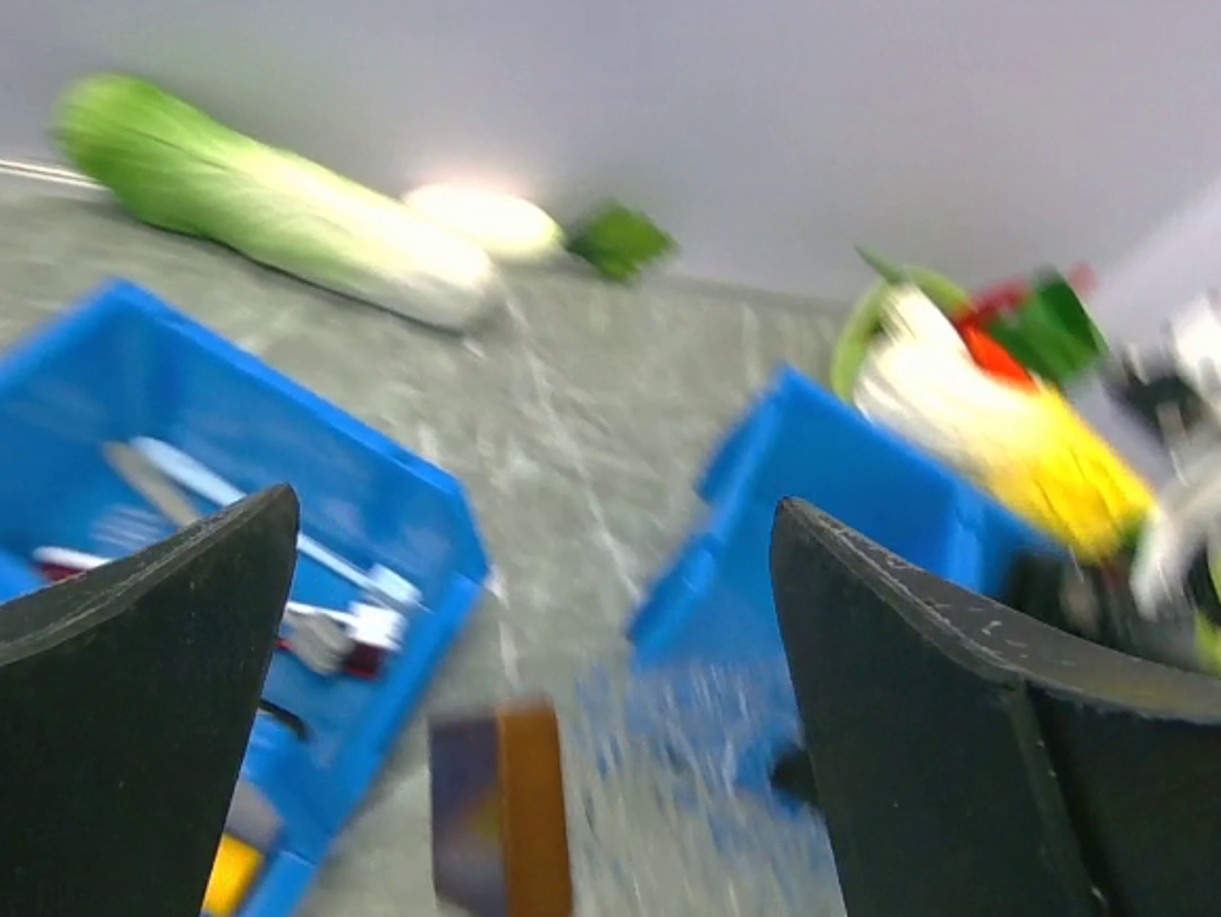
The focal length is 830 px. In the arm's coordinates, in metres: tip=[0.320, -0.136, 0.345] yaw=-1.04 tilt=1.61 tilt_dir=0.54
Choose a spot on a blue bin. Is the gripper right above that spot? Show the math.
Blue bin: pixel (3, 474)
Where the gripper would land: (306, 869)
Error right in the picture ≈ -0.177 m
Error up in the picture ≈ 0.153 m
Picture right, in the arm's axes = (cos(yaw), sin(yaw)) = (cos(-1.04), sin(-1.04)) = (0.506, -0.862)
Picture up, in the arm's axes = (-sin(yaw), cos(yaw)) = (0.862, 0.506)
Move = error right × picture right + error up × picture up = -0.177 × (0.506, -0.862) + 0.153 × (0.862, 0.506) = (0.042, 0.230) m
New position = tip + move = (0.320, -0.136) + (0.042, 0.230) = (0.362, 0.094) m
Distance to move = √(0.042² + 0.230²) = 0.234 m
Lined up (within 0.02 m)? 0.234 ≥ 0.02, so no
